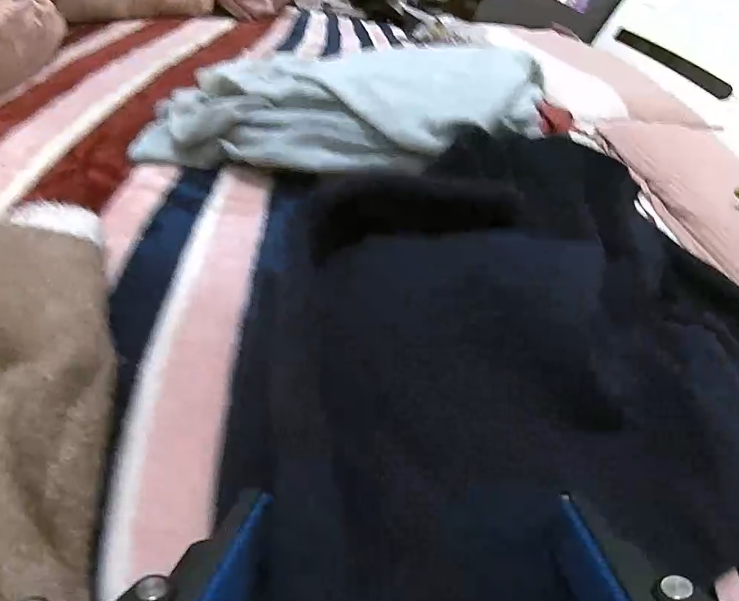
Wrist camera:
Input: What is the range offset of the spot at pixel 615,147 behind the spot at pixel 391,141?
Output: 406 millimeters
Input: What is the range offset of the spot at pixel 221,47 behind the spot at pixel 378,394?
Output: 446 millimeters
Input: What is the range offset of the spot at pixel 381,24 behind the spot at pixel 498,304?
Output: 952 millimeters
Input: How far does the spot at pixel 381,24 sit from the spot at pixel 391,141?
Output: 1083 millimeters
Input: Could you estimate how far the spot at pixel 179,364 is from the camera?
Output: 184 millimeters
Input: How far are the spot at pixel 221,47 and the spot at pixel 179,364 from each other?
Output: 602 millimeters
